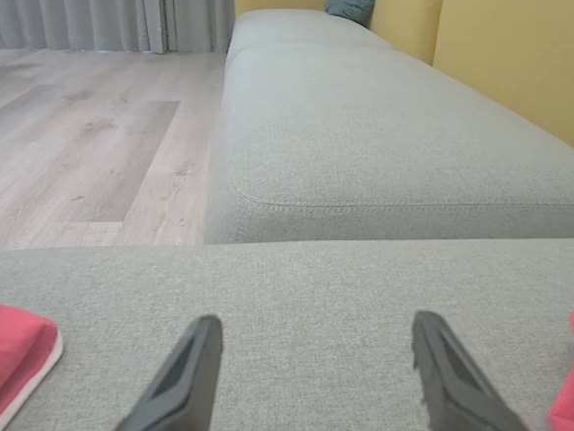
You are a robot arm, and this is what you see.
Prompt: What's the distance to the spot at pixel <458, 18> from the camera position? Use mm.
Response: Depth: 1356mm.

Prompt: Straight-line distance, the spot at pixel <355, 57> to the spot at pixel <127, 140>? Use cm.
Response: Around 91.3cm.

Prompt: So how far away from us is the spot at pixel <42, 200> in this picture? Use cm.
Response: Estimated at 133.6cm.

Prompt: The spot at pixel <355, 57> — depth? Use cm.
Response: Depth: 128.6cm.

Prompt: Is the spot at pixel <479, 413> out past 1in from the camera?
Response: yes

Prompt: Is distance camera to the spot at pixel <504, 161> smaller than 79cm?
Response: yes

